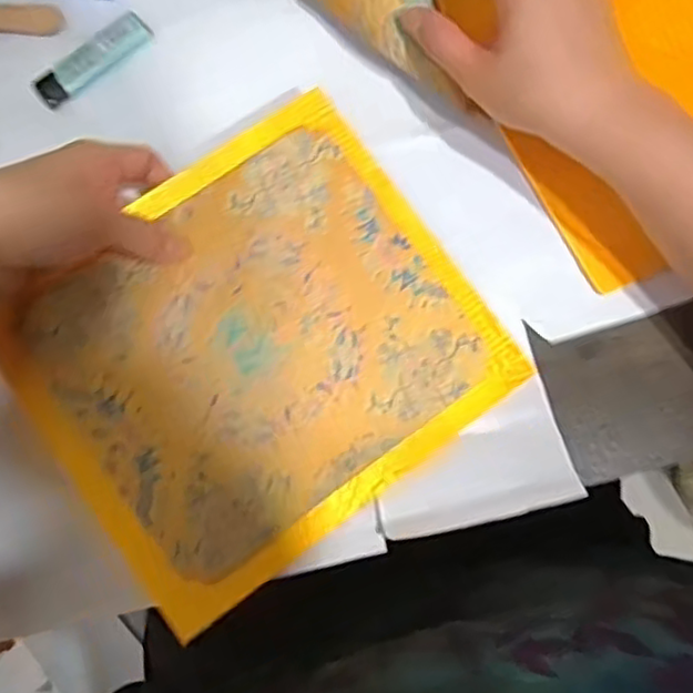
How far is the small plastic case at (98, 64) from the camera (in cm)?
44.2
